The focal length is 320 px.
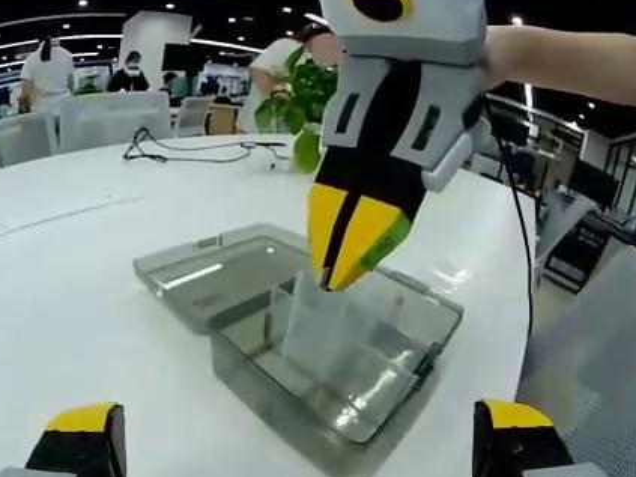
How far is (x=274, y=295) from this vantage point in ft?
0.691

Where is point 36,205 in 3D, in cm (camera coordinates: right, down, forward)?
(-47.5, -7.1, 38.2)

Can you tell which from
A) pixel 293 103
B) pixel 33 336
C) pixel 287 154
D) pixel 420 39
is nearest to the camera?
pixel 420 39

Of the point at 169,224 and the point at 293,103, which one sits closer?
the point at 169,224

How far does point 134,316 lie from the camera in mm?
221

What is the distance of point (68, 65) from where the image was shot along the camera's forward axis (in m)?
1.412

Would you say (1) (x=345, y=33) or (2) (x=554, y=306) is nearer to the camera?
(1) (x=345, y=33)

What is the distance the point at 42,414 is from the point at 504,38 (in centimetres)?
38.4

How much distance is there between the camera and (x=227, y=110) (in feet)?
13.283

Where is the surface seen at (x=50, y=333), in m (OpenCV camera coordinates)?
(-0.211, 0.070, 0.176)

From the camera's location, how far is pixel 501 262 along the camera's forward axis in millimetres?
478

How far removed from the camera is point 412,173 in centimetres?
13.3

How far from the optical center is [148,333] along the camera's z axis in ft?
0.686

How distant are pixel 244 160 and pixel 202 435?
75.1cm

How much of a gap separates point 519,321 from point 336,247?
30.5 cm

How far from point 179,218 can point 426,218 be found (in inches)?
17.68

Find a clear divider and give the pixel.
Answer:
(311, 336)

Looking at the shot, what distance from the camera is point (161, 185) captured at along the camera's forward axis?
534 mm
